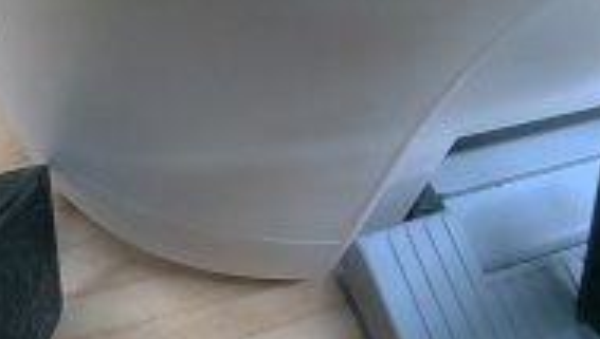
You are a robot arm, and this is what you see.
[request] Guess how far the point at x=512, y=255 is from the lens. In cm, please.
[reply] Looks like 9.9 centimetres.
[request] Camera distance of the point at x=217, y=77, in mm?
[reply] Depth: 65 millimetres.
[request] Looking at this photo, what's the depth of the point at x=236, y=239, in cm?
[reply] Looks like 8.9 centimetres.
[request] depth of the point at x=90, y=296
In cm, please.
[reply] 10.5 centimetres from the camera.
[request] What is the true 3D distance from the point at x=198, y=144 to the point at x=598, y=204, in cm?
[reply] About 5.3 centimetres.
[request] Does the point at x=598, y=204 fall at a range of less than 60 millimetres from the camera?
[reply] no
